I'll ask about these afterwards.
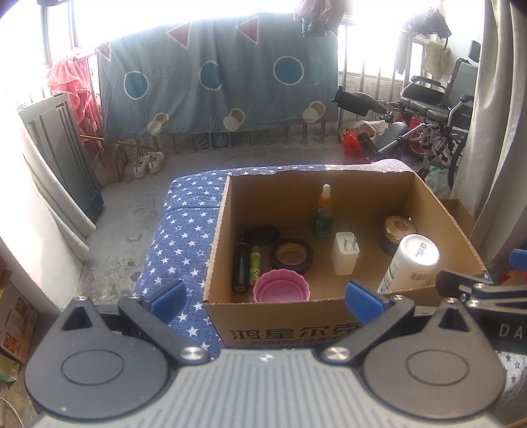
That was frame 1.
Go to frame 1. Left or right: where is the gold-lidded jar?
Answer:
Right
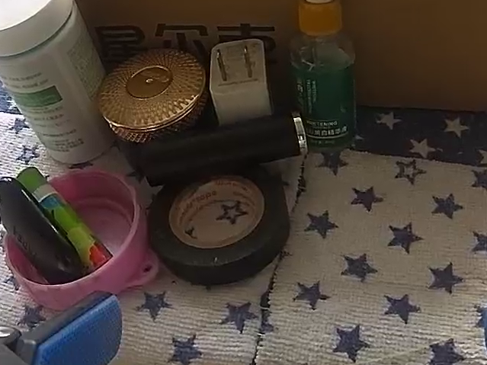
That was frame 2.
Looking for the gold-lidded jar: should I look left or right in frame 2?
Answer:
Left
